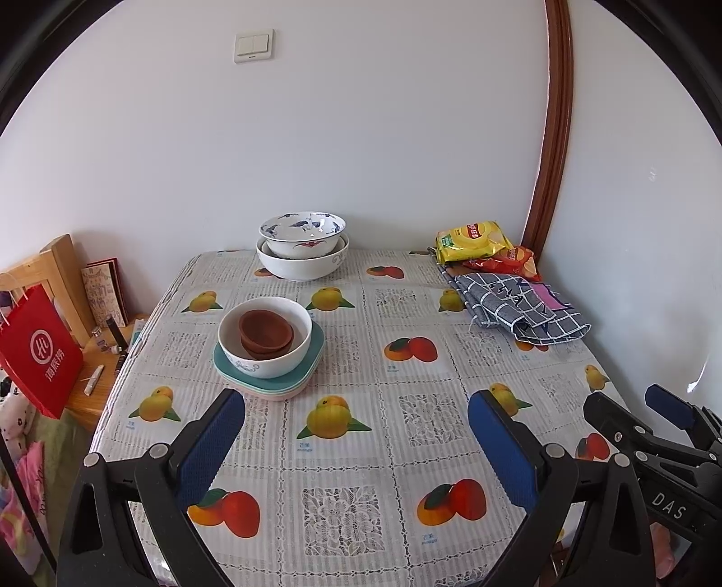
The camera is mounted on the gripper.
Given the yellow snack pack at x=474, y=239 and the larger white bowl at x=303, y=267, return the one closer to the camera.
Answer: The larger white bowl
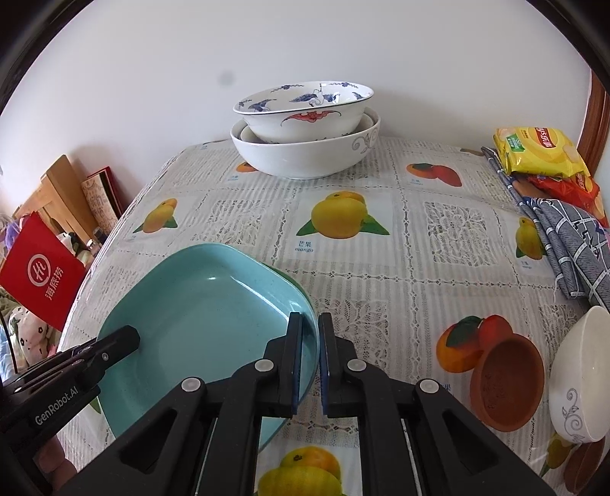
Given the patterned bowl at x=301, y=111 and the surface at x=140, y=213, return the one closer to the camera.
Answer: The patterned bowl at x=301, y=111
